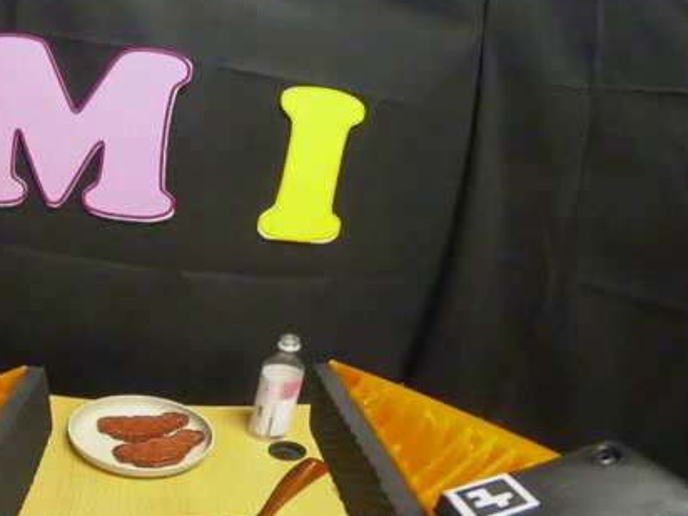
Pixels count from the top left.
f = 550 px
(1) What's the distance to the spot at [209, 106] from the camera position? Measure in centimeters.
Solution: Close to 81.5 centimeters.
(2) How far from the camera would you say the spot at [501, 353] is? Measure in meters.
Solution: I'd estimate 1.023 meters.
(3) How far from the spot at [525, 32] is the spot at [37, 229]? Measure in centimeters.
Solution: 104.8 centimeters or so.
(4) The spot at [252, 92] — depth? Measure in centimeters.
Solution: That's 84.3 centimeters.
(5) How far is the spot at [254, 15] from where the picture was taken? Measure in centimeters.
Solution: Roughly 80.8 centimeters from the viewpoint.
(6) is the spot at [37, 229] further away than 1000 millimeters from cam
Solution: no
